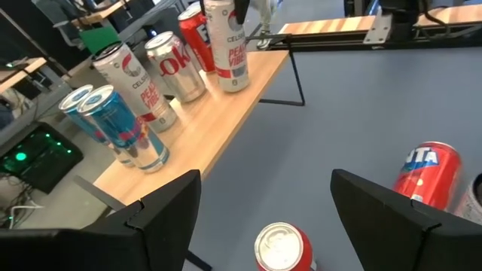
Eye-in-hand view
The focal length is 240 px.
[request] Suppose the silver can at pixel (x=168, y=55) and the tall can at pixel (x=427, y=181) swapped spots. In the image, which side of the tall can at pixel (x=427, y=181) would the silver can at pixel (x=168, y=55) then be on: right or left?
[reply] right
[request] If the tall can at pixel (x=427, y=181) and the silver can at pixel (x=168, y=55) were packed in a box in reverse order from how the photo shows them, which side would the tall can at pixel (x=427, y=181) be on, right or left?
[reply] left
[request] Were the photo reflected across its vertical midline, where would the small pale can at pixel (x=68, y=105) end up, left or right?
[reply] right
